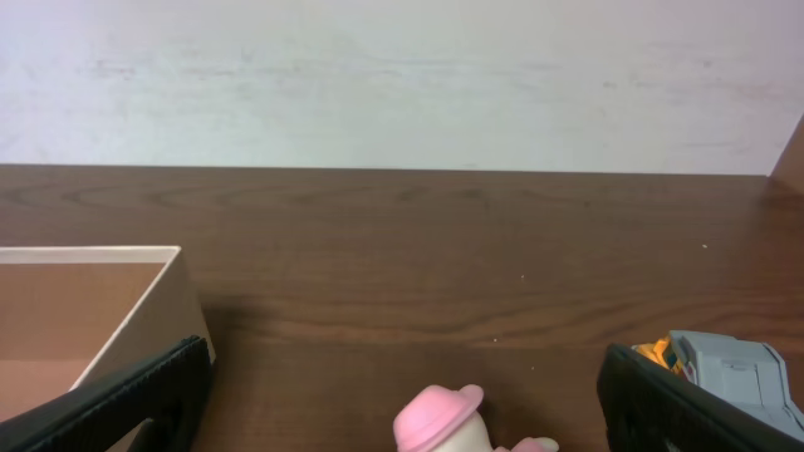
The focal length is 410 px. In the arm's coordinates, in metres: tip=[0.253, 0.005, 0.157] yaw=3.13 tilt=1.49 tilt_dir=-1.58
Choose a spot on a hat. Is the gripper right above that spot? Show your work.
Hat: pixel (439, 421)
Spot straight below the gripper: below the image
Error right in the image ≈ 0.016 m
Error up in the image ≈ 0.069 m
Image right, in the arm's axes = (cos(yaw), sin(yaw)) = (cos(3.13), sin(3.13)) = (-1.000, 0.012)
Image up, in the arm's axes = (-sin(yaw), cos(yaw)) = (-0.012, -1.000)
Move = error right × image right + error up × image up = 0.016 × (-1.000, 0.012) + 0.069 × (-0.012, -1.000) = (-0.017, -0.069) m
Goal = tip + move = (0.253, 0.005) + (-0.017, -0.069) = (0.236, -0.064) m
Distance to move = √((-0.017)² + (-0.069)²) = 0.071 m
Lined up (within 0.02 m)? 0.071 ≥ 0.02, so no
